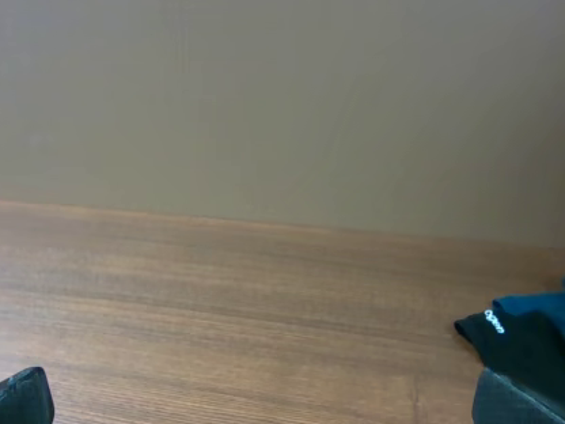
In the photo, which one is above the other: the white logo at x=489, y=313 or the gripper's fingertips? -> the white logo at x=489, y=313
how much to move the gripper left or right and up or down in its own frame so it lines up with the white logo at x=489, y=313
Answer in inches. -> right 8.0 in, down 6.9 in
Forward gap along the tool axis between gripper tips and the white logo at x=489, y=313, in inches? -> roughly 10.9 in
